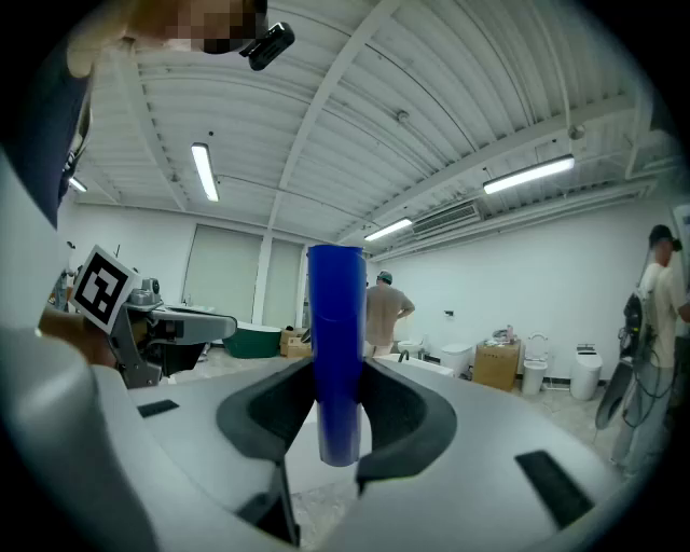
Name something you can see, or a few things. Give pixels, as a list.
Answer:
- blue bottle (337, 355)

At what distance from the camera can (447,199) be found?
229.2 centimetres

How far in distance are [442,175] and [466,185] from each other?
1.935ft

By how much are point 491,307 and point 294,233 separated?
429.1 cm

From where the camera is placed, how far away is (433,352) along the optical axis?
9.950 ft

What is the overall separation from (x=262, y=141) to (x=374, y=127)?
131.1 cm

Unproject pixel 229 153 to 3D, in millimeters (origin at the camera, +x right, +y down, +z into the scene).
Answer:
(-1502, -1674, 1606)

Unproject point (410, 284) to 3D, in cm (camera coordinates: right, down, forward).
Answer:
(173.6, 13.3, 396.4)

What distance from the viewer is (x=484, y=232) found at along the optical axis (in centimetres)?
244.4

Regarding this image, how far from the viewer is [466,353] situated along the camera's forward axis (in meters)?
2.15

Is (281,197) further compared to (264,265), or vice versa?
(264,265)

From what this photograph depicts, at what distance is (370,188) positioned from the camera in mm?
2325

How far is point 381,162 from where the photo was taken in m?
1.81

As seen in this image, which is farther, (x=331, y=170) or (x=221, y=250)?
(x=221, y=250)

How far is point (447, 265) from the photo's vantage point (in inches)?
123.25

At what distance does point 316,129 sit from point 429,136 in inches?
48.68

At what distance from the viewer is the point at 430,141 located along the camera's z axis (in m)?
1.39

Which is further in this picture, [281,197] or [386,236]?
[386,236]
